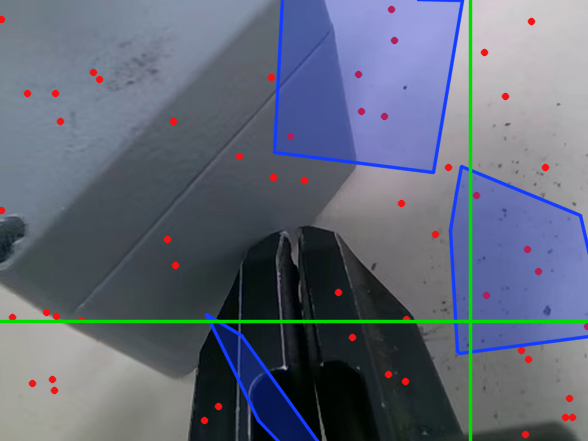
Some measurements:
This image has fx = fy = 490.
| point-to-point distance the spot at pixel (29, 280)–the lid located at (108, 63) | 3.3 cm |
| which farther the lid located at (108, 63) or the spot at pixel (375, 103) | The spot at pixel (375, 103) |
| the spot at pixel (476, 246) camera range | 10.8 cm |
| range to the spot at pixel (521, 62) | 13.0 cm |
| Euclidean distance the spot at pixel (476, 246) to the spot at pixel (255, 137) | 5.7 cm |
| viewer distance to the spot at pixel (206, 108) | 6.9 cm |
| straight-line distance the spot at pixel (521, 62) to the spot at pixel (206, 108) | 9.8 cm |
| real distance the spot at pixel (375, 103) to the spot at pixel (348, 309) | 7.7 cm |
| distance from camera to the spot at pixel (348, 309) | 6.9 cm |
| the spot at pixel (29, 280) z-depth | 6.2 cm |
